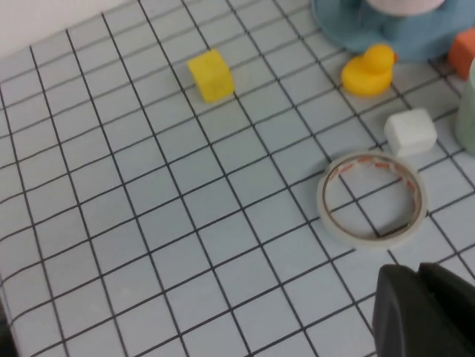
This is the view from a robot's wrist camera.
Would you mind estimating how wide the yellow cube at pixel (213,75) is, in mm? Format: JSON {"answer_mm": 38}
Which is nearer in depth, the yellow cube at pixel (213,75) or the white cube at pixel (410,131)? Format: JSON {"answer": "white cube"}
depth of the tape roll at pixel (372,198)
Report lengths in mm. Format: JSON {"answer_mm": 406}
Let me know the depth of the duck at pixel (367,70). Report lengths in mm. Format: JSON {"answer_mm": 444}
